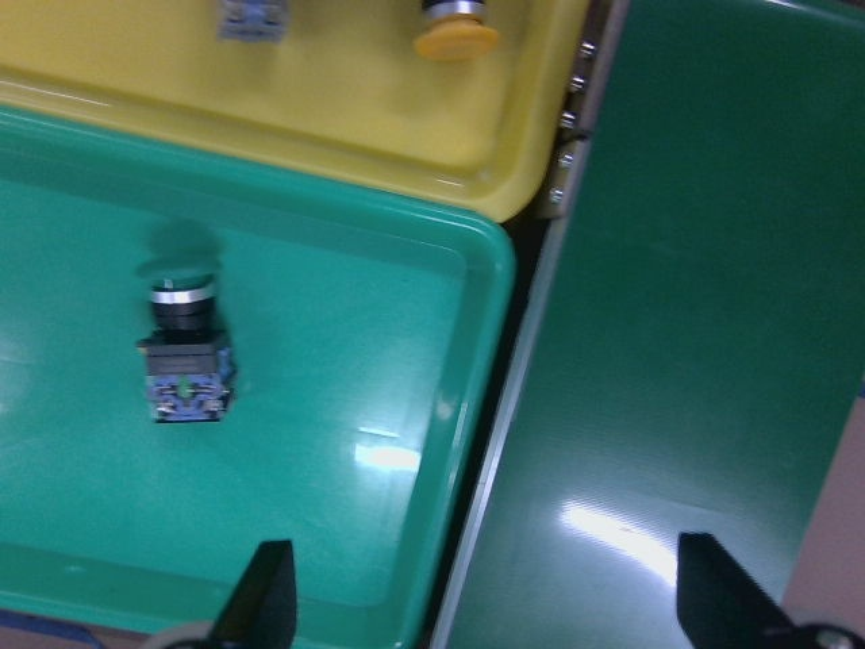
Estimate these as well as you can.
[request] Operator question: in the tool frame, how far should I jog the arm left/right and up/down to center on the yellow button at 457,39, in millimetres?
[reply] 2 left, 175 up
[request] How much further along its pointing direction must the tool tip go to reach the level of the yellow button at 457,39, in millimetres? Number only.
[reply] 138
